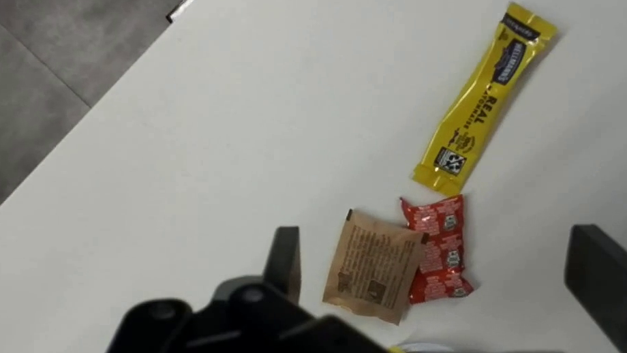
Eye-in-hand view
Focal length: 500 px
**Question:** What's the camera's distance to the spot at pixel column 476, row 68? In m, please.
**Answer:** ~0.266 m

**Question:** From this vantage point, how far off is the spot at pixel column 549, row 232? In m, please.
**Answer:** ~0.291 m

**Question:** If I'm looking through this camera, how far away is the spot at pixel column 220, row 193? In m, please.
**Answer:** ~0.299 m

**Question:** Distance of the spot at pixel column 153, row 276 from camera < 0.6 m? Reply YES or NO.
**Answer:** YES

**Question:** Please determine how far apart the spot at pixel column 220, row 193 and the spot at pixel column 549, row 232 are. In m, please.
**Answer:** ~0.197 m

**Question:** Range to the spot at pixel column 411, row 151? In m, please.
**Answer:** ~0.286 m

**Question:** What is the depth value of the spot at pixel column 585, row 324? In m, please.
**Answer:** ~0.302 m

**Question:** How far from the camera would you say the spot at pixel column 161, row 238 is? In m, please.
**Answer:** ~0.307 m

